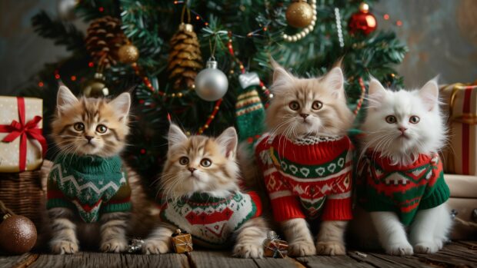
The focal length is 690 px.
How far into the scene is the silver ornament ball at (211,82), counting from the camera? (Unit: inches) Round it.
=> 38
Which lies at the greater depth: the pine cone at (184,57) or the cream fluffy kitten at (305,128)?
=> pine cone
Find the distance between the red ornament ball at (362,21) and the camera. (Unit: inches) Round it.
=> 42
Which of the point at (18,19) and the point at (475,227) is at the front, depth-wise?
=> point at (475,227)
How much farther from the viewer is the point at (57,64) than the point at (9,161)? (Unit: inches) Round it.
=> 14
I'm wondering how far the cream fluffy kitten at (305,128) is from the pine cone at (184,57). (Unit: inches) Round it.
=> 10
